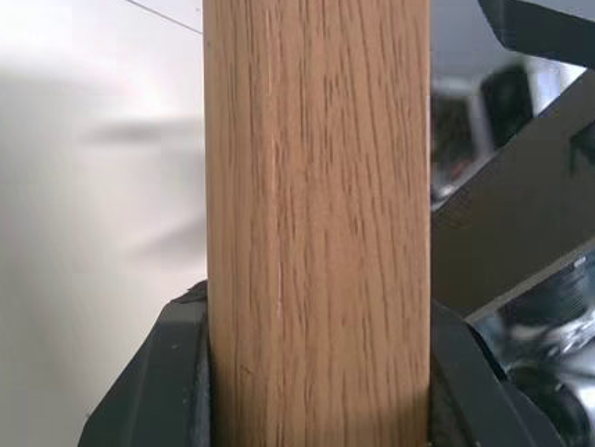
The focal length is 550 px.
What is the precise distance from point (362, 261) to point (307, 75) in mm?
24

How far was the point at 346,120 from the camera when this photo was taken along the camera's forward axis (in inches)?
2.77

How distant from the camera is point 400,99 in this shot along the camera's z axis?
0.07 meters

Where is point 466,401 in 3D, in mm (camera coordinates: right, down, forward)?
(20, 21, 64)

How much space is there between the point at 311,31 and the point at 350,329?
0.04m

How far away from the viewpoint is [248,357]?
2.59 inches

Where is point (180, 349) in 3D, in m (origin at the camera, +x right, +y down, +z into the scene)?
(-0.015, 0.016, 0.069)

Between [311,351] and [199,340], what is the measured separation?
0.02m

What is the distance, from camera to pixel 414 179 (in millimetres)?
71

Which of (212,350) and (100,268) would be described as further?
(100,268)

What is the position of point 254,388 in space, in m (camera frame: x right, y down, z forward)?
(-0.005, 0.020, 0.065)

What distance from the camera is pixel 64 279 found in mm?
207

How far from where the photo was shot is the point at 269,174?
67 mm

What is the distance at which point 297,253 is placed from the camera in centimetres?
6.7

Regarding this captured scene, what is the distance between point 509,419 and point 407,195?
0.095ft

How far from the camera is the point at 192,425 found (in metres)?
0.06

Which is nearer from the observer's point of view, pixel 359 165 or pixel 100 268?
pixel 359 165

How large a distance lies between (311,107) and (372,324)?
2.8 cm

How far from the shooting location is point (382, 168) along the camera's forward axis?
0.232ft

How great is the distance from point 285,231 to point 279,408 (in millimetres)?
21
